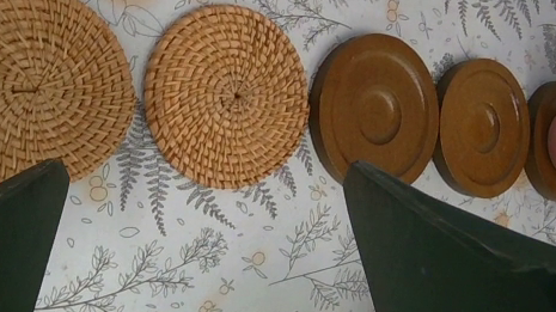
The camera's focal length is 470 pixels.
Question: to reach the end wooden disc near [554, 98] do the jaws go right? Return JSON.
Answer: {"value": true}

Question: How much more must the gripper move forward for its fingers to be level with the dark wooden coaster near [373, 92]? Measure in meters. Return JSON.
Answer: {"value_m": 0.130}

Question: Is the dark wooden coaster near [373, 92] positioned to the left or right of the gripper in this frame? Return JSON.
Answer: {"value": "right"}

